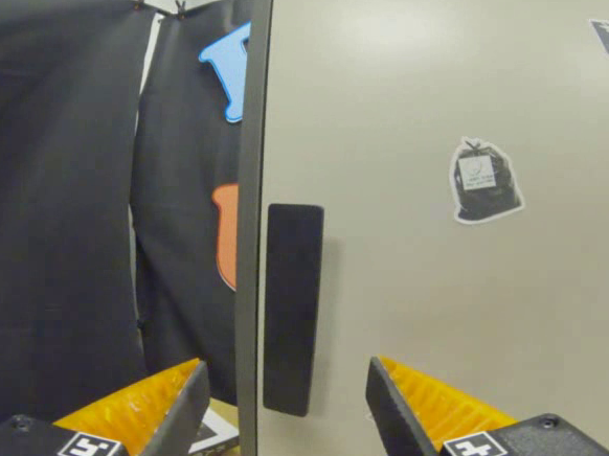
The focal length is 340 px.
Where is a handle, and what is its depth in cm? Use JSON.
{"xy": [295, 224], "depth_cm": 16.5}
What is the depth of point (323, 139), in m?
0.19
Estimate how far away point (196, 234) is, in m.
0.82
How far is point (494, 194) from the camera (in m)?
0.15
